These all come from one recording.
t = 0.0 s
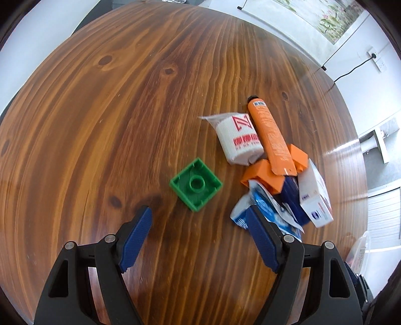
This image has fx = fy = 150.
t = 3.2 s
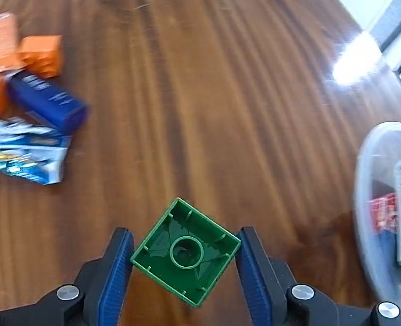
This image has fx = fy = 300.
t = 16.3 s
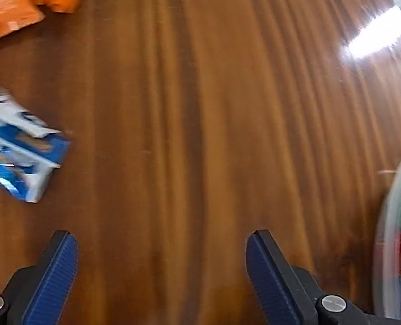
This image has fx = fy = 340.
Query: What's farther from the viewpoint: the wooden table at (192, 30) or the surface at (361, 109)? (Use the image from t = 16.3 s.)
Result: the surface at (361, 109)
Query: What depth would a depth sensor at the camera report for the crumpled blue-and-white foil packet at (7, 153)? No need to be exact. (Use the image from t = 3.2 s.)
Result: 0.16m
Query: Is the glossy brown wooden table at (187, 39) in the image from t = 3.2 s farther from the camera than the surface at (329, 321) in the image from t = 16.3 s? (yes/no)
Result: yes
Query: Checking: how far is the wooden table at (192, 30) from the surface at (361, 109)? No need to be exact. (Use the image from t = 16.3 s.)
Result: 0.17m
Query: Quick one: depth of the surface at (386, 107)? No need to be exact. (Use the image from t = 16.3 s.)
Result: 0.30m
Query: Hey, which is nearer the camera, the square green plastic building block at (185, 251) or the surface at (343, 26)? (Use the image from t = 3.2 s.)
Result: the square green plastic building block at (185, 251)
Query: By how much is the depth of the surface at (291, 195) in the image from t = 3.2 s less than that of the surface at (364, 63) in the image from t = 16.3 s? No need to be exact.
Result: 0.08m
